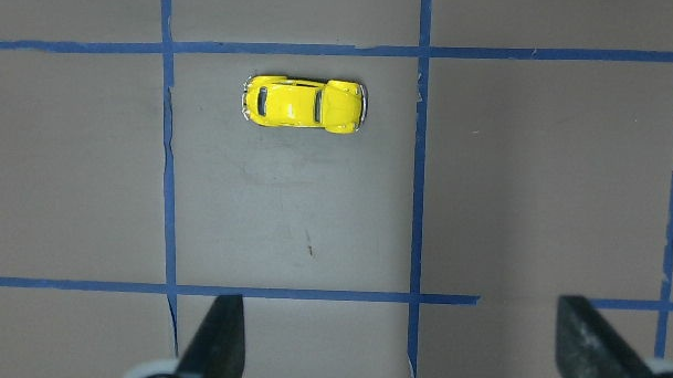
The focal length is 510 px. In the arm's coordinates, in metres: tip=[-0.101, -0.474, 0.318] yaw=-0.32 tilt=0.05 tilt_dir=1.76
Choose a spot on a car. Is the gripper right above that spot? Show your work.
Car: pixel (304, 102)
Spot straight below the gripper: (381, 160)
Offset right in the image: about -0.067 m
Offset up in the image: about 0.059 m
Image right, in the arm's axes = (cos(yaw), sin(yaw)) = (cos(-0.32), sin(-0.32)) = (0.949, -0.315)
Image up, in the arm's axes = (-sin(yaw), cos(yaw)) = (0.315, 0.949)
Move = offset right * image right + offset up * image up = -0.067 * (0.949, -0.315) + 0.059 * (0.315, 0.949) = (-0.045, 0.077) m
New position = tip + move = (-0.101, -0.474) + (-0.045, 0.077) = (-0.146, -0.397) m
Length of the move = sqrt((-0.045)^2 + 0.077^2) = 0.089 m
Lined up (within 0.02 m)? 0.089 >= 0.02, so no
